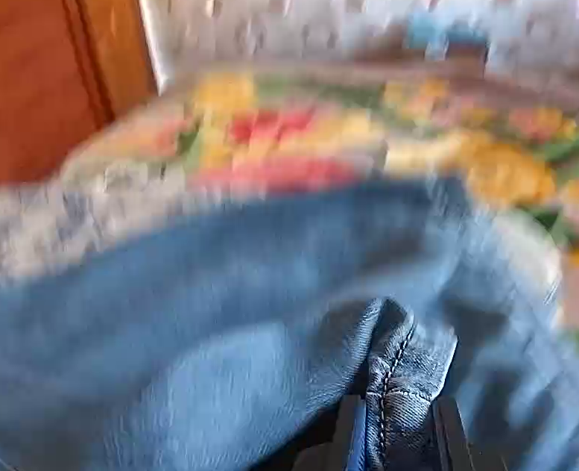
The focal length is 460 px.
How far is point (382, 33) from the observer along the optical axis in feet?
5.601

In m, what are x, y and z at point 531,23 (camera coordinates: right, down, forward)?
(0.849, -0.835, 1.453)

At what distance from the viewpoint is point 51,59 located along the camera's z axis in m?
1.038

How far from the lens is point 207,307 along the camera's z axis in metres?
0.183

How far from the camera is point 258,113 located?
40.46 inches

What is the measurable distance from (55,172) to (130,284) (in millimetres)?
1079

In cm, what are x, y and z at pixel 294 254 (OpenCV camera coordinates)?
(0.2, 0.8, 19.4)

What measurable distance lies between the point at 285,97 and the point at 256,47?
0.982 m

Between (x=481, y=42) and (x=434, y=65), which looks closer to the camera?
(x=434, y=65)

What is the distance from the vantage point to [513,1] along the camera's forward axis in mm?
1444

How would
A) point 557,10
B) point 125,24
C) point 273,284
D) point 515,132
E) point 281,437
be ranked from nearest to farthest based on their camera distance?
point 281,437
point 273,284
point 515,132
point 557,10
point 125,24

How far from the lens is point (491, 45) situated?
61.78 inches

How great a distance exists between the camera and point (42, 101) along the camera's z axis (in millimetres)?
1035

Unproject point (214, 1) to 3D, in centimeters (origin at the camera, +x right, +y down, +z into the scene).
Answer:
(-37.6, -101.8, 185.1)

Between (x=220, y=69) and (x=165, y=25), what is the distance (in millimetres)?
971

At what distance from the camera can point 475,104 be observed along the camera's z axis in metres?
0.942

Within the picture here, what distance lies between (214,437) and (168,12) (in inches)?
86.75

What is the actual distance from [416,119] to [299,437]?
0.878 metres

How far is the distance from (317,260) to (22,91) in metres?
1.100

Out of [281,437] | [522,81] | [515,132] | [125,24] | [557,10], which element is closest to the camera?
[281,437]

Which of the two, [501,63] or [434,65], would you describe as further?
[501,63]

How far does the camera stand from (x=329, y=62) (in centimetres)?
185.2

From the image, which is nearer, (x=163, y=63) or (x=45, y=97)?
(x=45, y=97)
